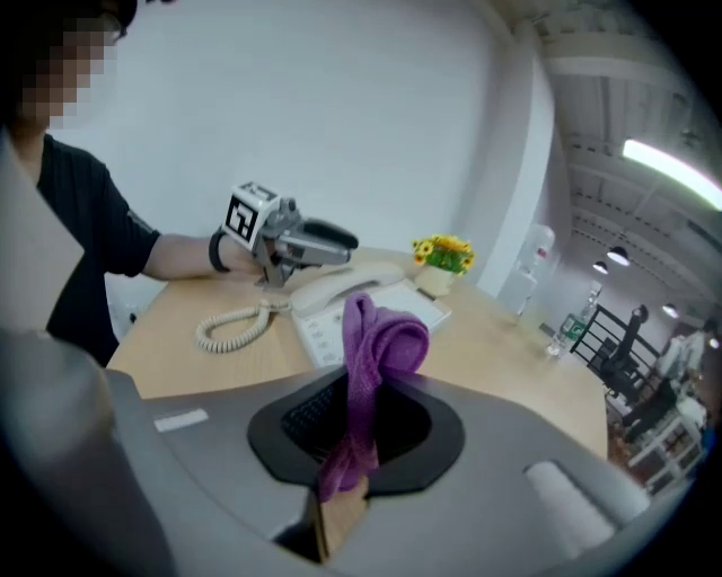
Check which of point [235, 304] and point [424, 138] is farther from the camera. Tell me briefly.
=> Farther: point [424, 138]
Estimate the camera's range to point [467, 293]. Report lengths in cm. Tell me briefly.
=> It's 54.7 centimeters away.
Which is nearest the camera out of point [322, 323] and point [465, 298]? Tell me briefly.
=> Point [322, 323] is closest.
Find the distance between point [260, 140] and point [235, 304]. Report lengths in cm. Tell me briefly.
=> I get 63.7 centimeters.
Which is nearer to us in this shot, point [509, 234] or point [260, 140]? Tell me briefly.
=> Point [260, 140] is nearer the lens.
